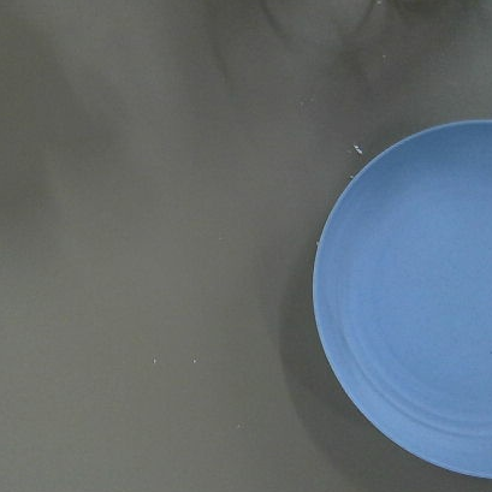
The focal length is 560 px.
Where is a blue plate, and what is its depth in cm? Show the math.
Position in the image: (433, 280)
Opposite edges: (434, 128), (434, 463)
Size in the image = 463 - 128 = 335 px
Actual size ≈ 21.5 cm
Depth = focal length * actual size / size in the image = 560 * 21.5 / 335 = 35.9 cm
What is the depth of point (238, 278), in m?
0.384
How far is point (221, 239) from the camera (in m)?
0.388
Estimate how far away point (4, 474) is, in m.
0.375
